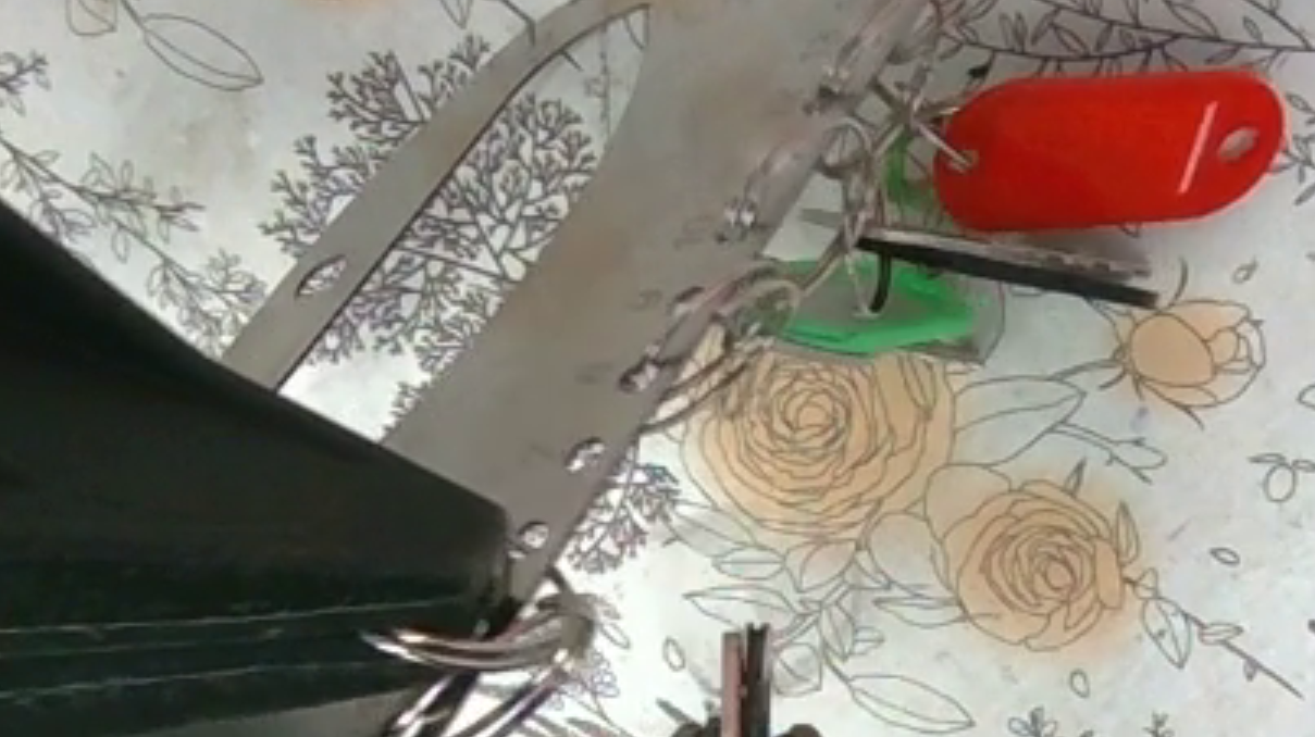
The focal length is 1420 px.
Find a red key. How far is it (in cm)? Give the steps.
Location: (1143, 145)
Opposite edges: (933, 160), (1279, 143)
Apparent size = sqrt((1279 - 933)^2 + (160 - 143)^2) = 346 px
True size: about 4.5 cm
Distance from the camera = focal length * true size / apparent size = 1420 * 4.5 / 346 = 18.5 cm
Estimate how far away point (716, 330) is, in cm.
13.8
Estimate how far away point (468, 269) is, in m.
0.220
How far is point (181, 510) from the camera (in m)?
0.099
